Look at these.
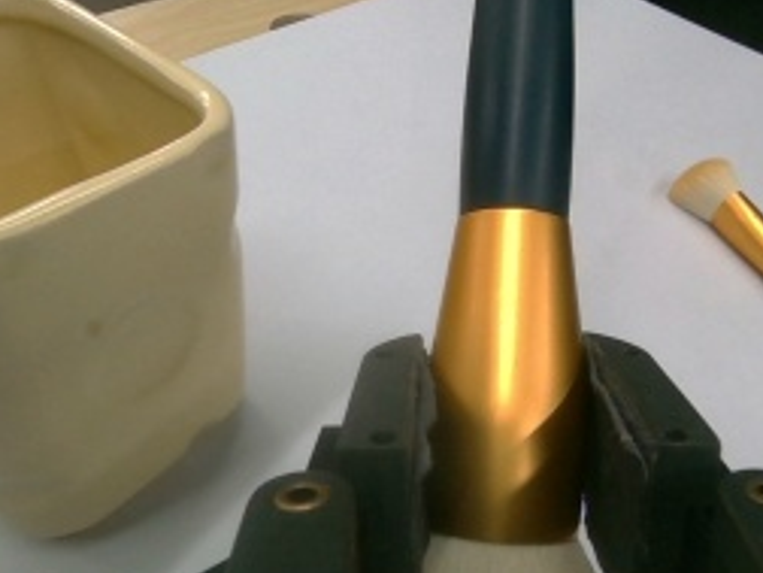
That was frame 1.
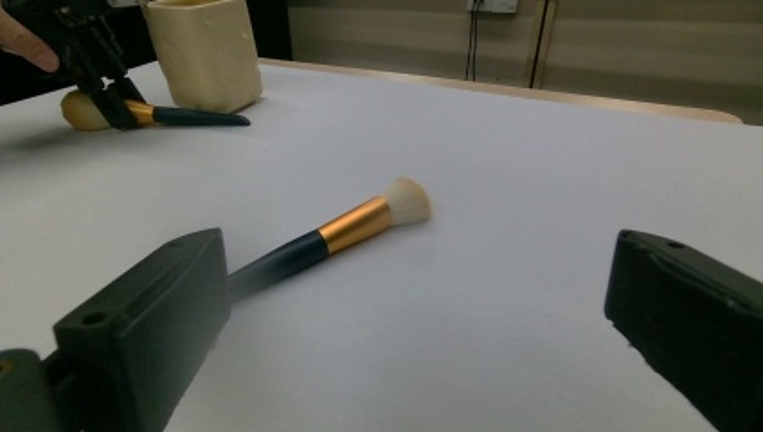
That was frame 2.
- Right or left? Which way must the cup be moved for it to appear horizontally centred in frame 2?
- Right.
